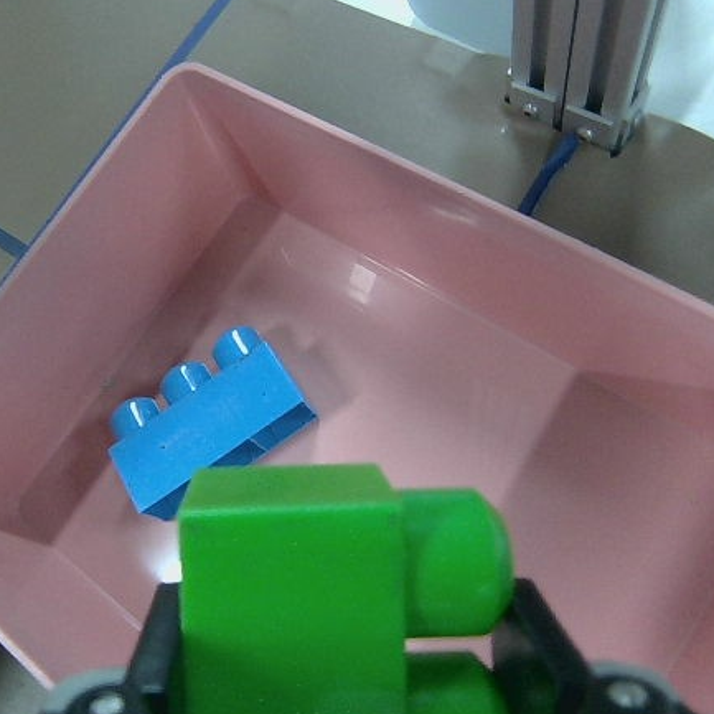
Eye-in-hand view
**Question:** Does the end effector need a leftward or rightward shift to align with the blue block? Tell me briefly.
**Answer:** That's left.

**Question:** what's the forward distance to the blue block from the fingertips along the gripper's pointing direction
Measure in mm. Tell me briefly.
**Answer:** 208 millimetres or so.

